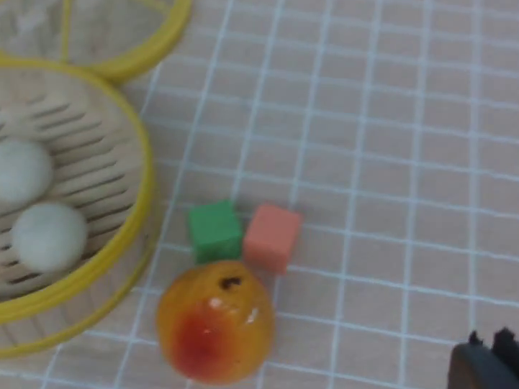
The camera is 0.443 m above the table.
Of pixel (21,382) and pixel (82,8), pixel (82,8) is higher.
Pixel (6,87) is 0.043 m above the table.
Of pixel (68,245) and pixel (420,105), pixel (68,245) is higher.
